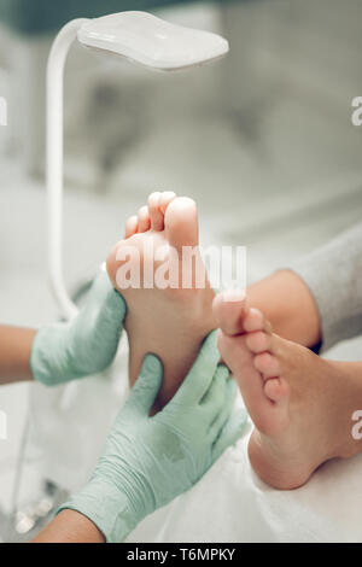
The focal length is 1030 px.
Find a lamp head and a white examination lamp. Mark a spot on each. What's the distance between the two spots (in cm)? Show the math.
Lamp head: at (152, 41), depth: about 145.4 cm
White examination lamp: at (134, 48), depth: about 144.8 cm
Gap across the image: about 2.8 cm
Depth gap = 145.4 - 144.8 = 0.6 cm
Distance = sqrt(gap across the image^2 + depth gap^2) = sqrt(2.8^2 + 0.6^2) = 2.9 cm
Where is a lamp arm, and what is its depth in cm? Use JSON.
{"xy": [58, 161], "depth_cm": 176.5}
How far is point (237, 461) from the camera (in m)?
1.58
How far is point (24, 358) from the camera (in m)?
1.82
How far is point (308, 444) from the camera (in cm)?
146.0
